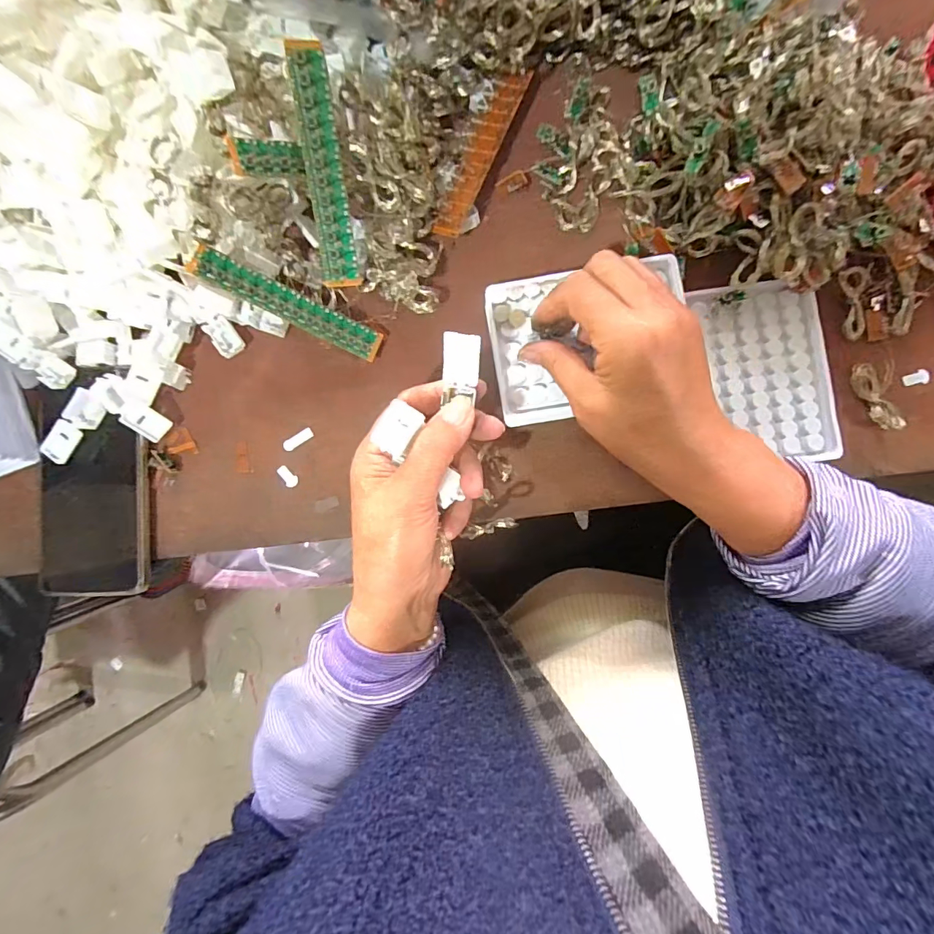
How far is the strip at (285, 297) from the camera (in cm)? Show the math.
Opposite edges: (192, 257), (379, 350)
Physical size ~ 14.4 cm
Size in pixels = sqrt((379 - 192)**2 + (350 - 257)**2) = 209 px
Focal length ~ 450 px
Depth = focal length * physical size / size in pixels = 450 * 14.4 / 209 = 31.0 cm
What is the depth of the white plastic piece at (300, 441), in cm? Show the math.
Opposite edges: (283, 449), (312, 431)
Physical size ~ 2.6 cm
Size in pixels = sqrt((312 - 283)**2 + (449 - 431)**2) = 34 px
Depth = focal length * physical size / size in pixels = 450 * 2.6 / 34 = 34.4 cm
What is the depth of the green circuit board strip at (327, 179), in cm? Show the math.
Opposite edges: (302, 40), (343, 287)
Physical size ~ 15.3 cm
Size in pixels = sqrt((343 - 302)**2 + (287 - 40)**2) = 250 px
Depth = focal length * physical size / size in pixels = 450 * 15.3 / 250 = 27.5 cm
